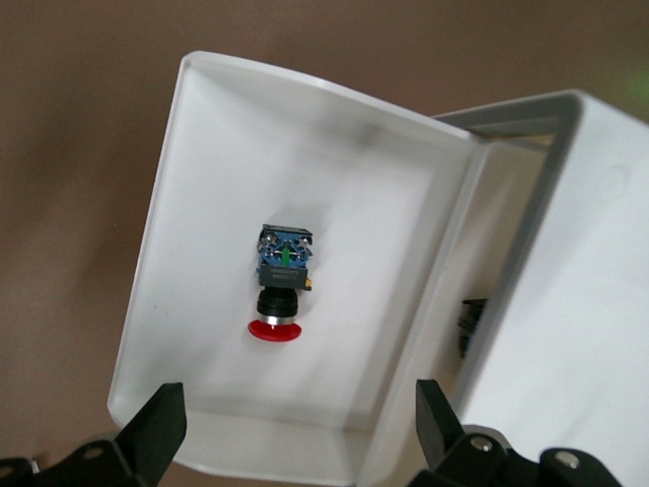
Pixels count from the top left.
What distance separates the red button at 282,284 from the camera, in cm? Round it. Its depth is about 27 cm.
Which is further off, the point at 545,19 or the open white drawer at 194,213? The point at 545,19, by depth.
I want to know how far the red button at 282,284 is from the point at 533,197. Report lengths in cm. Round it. Roughly 16 cm in a straight line.
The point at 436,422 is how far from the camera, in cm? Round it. Looks like 12 cm.
